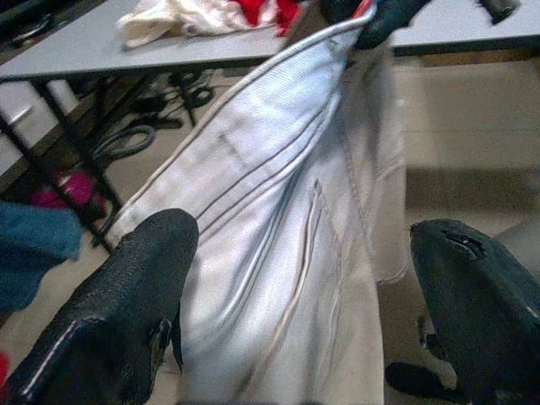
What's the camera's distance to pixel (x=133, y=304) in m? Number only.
0.064

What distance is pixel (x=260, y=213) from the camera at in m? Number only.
0.133

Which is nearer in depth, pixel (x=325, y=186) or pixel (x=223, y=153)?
pixel (x=223, y=153)

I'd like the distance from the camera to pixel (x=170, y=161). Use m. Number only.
0.134

